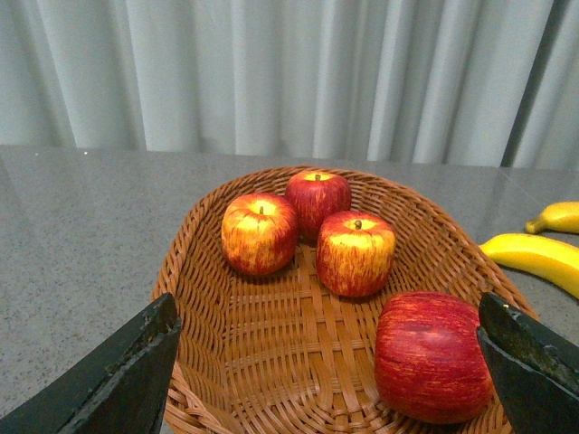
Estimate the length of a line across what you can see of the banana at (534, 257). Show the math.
Real size ≈ 4.0 cm
Edge pixels: (528, 273), (544, 237)
Size in the image = √((544 − 528)² + (273 − 237)²) = 39 px
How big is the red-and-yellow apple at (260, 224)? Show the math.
Real size ≈ 7.3 cm
Edge pixels: (260, 193), (260, 274)
Size in the image = 274 − 193 = 81 px
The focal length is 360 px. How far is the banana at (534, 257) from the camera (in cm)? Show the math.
Distance from the camera = focal length × real size / size in the image = 360 × 4.0 / 39 = 36.9 cm
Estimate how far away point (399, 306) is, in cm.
20.0
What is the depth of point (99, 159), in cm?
61.3
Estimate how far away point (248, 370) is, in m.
0.243
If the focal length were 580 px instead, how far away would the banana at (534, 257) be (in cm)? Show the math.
Distance from the camera = focal length × real size / size in the image = 580 × 4.0 / 39 = 59.5 cm
